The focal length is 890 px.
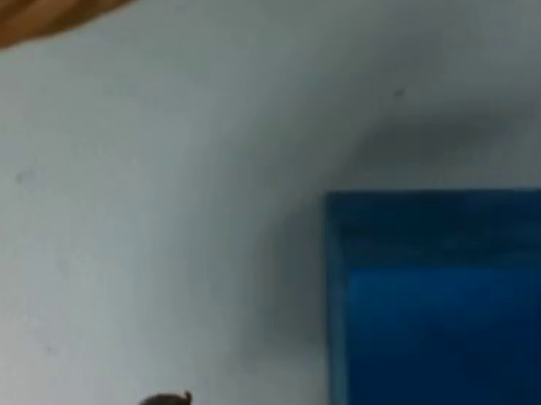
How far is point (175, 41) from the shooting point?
0.140 metres

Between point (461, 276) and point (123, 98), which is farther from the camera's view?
point (123, 98)

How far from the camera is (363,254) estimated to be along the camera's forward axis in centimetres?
10.5

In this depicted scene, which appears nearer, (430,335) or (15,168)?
(430,335)

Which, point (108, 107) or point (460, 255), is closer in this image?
point (460, 255)

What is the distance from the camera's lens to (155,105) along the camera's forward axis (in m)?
0.142

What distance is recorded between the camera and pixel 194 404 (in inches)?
5.92

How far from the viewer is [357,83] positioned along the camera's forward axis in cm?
14.1

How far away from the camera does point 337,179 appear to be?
14.4cm

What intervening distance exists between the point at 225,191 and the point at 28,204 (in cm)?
3.3

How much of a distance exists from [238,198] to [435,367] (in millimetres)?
56

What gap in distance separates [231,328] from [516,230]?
53 mm

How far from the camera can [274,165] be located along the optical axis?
14.3 centimetres

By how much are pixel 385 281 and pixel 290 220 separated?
0.162 feet

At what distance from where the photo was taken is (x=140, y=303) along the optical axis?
14.8 cm

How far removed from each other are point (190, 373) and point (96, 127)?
4.4 cm

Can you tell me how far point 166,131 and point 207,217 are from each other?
0.051ft

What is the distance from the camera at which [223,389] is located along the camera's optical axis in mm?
150

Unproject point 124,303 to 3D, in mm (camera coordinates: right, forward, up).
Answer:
(-24, 148, -17)

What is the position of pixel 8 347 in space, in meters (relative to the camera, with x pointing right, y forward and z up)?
(-0.045, 0.149, -0.025)

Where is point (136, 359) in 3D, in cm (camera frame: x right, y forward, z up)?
(-2.3, 14.9, -2.7)
